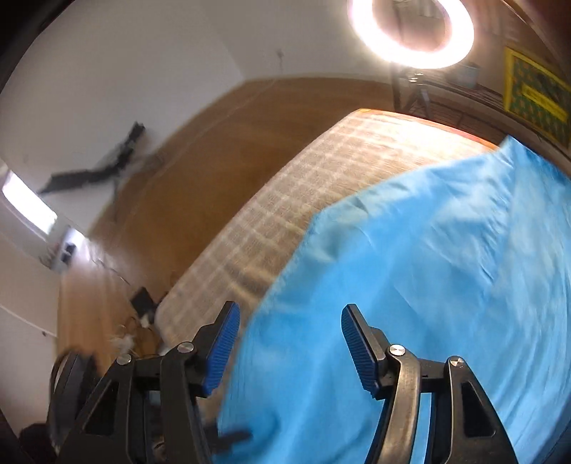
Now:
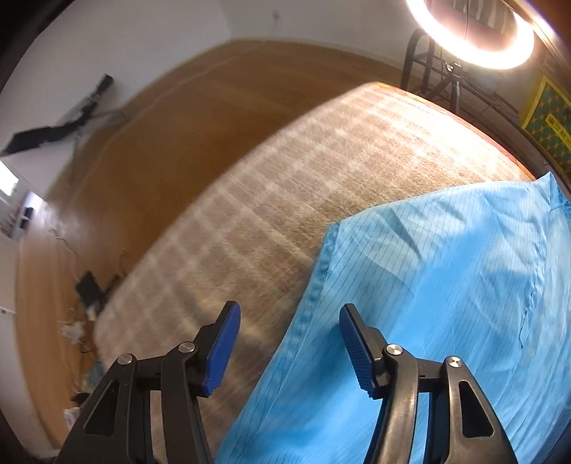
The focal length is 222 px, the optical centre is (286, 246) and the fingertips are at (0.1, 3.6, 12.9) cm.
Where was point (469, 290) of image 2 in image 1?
[421, 237]
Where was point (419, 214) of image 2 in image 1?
[374, 194]
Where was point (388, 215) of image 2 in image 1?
[353, 199]
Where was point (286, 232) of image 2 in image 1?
[295, 222]
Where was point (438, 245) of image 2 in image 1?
[385, 209]
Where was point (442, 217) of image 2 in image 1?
[391, 192]
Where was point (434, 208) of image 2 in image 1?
[386, 188]
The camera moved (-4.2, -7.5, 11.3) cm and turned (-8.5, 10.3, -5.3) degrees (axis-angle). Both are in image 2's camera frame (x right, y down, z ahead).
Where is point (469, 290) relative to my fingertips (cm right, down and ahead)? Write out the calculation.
In image 1: (421, 237)
Lens distortion: too large to triangulate
Estimated depth ≈ 13.8 cm
Right of the camera ≈ 15.6 cm
Down from the camera ≈ 3.7 cm
Offset = (right, down, depth) - fingertips = (15.6, 3.7, 13.8) - (0.1, 3.6, 12.9) = (15.5, 0.1, 0.9) cm
Between the fingers? no
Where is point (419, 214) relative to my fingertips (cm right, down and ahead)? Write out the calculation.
In image 1: (374, 194)
Lens distortion: too large to triangulate
Estimated depth ≈ 15.8 cm
Right of the camera ≈ 11.1 cm
Down from the camera ≈ -2.6 cm
Offset = (right, down, depth) - fingertips = (11.1, -2.6, 15.8) - (0.1, 3.6, 12.9) = (11.0, -6.2, 2.9) cm
Between the fingers? no
